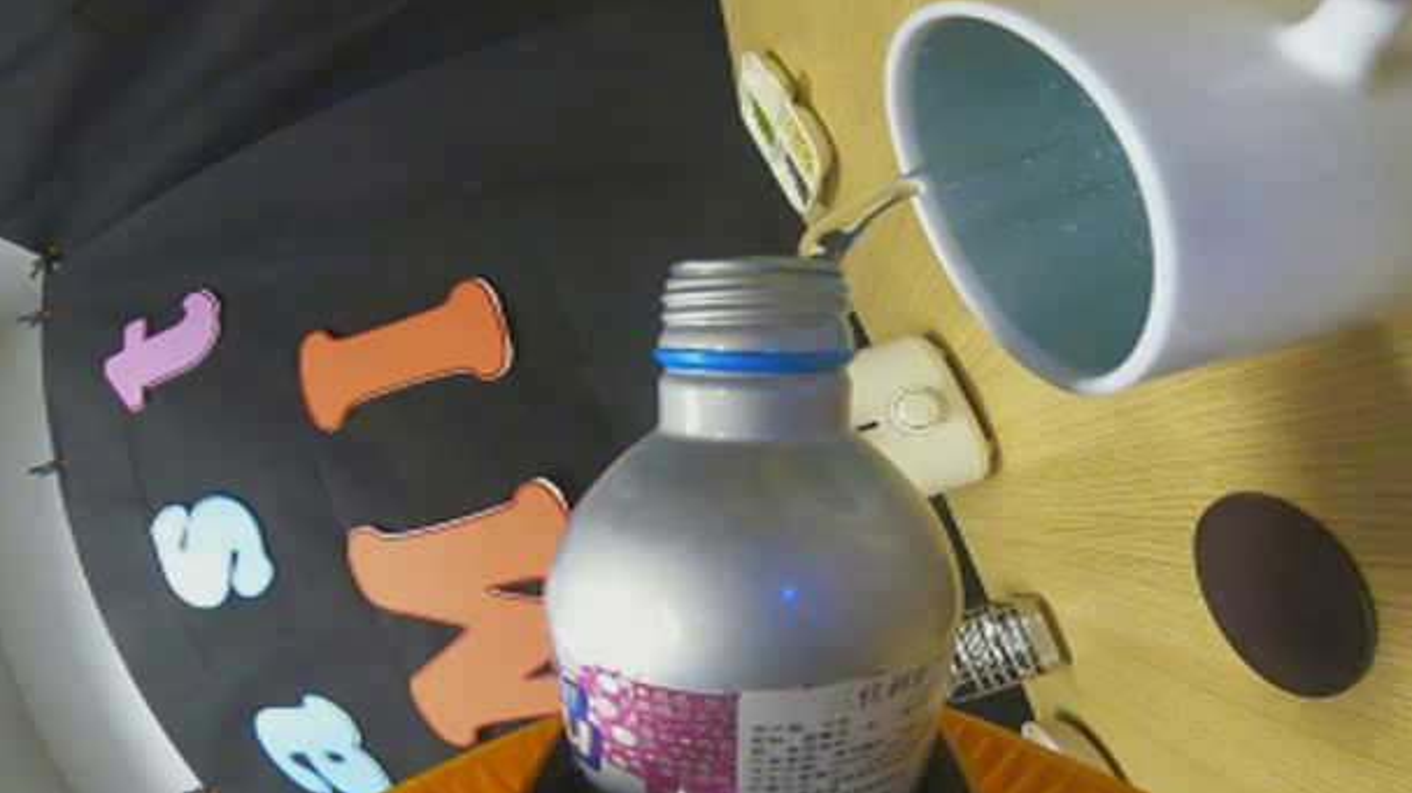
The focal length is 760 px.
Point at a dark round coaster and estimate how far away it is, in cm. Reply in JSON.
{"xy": [1268, 559], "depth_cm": 23.5}
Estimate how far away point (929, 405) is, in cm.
49.4
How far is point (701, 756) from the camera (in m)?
0.101
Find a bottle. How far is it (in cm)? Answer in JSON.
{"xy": [752, 601], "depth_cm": 9.6}
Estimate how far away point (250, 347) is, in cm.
82.0
